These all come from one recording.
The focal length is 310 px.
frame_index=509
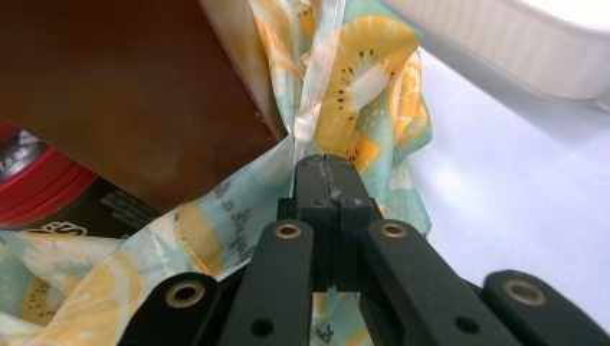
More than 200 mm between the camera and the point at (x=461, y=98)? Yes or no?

No

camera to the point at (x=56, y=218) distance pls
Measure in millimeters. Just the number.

99

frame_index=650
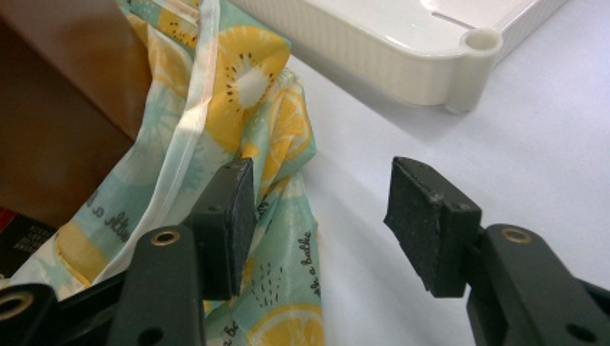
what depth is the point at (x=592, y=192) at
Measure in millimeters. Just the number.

128

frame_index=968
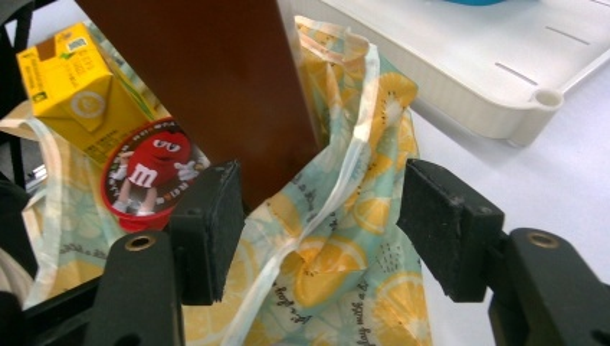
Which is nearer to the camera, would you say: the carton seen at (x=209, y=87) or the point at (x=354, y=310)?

carton seen at (x=209, y=87)

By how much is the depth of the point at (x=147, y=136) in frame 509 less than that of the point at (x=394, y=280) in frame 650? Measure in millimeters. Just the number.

47

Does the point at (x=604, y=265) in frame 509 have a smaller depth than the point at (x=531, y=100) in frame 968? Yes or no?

Yes

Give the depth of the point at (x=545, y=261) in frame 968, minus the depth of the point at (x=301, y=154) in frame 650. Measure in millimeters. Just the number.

-77

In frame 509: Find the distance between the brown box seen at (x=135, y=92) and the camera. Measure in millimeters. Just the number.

69

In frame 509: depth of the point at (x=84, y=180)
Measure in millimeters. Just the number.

98

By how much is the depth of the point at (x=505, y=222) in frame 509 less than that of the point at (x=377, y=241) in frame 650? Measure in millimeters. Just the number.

21

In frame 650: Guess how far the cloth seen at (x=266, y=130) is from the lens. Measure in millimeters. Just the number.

121

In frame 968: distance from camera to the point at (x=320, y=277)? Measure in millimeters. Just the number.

144

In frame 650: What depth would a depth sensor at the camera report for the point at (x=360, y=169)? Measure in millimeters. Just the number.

158

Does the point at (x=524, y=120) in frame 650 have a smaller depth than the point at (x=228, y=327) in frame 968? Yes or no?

No

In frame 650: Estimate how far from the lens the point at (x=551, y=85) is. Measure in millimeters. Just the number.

159

